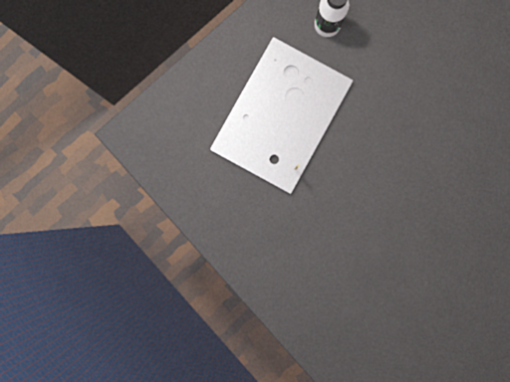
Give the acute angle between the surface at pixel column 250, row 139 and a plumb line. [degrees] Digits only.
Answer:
90
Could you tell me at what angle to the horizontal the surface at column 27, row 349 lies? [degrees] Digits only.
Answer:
90
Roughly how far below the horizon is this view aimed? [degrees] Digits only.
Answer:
87
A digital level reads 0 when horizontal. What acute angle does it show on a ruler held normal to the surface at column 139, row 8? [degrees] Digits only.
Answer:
0
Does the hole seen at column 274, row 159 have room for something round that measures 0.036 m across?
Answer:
no
